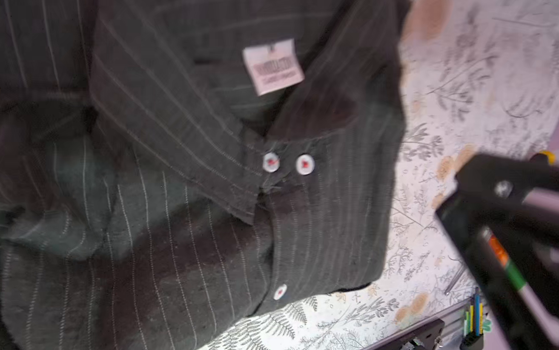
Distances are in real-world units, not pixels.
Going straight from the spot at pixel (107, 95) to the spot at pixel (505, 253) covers 165 millimeters.
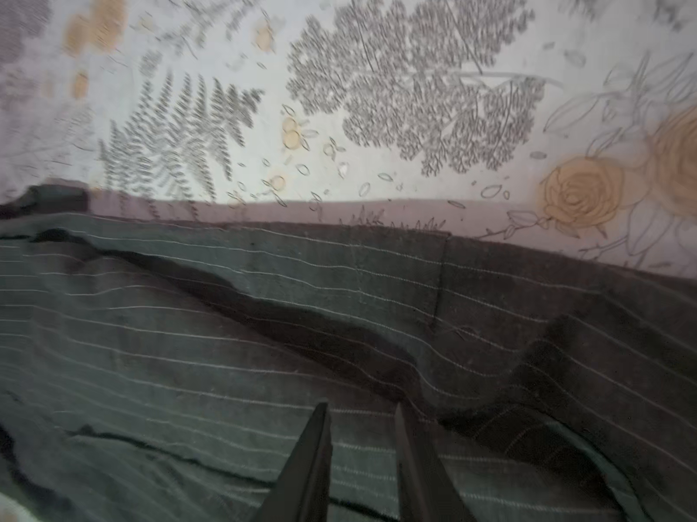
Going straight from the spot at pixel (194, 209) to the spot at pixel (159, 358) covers 88 millimeters.
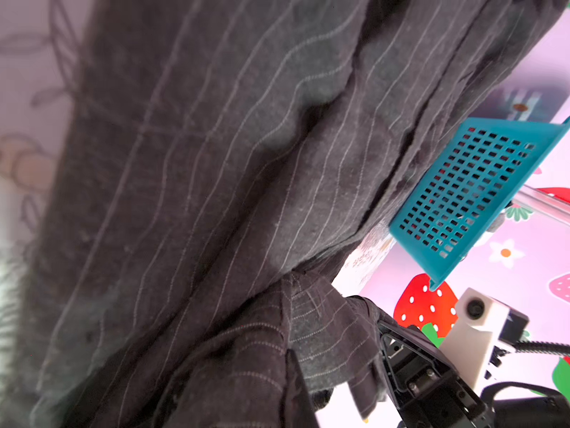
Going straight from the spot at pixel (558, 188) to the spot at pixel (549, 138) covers 297 millimeters.
